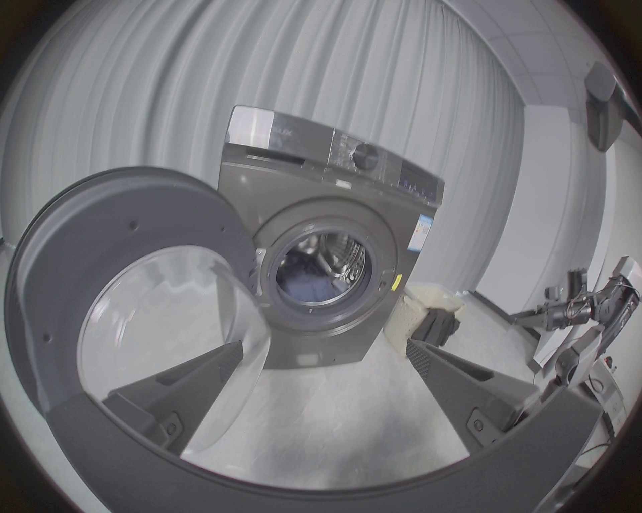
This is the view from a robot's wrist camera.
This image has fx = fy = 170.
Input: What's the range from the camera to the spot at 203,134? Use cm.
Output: The camera is 61.9 cm from the spot at 203,134.
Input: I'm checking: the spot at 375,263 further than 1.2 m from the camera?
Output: no
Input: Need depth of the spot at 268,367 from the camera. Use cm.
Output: Around 60.0 cm.
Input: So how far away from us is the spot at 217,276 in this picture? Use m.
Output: It's about 0.240 m away.
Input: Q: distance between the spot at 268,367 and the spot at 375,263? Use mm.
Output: It comes to 566 mm.
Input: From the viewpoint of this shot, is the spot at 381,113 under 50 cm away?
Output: no
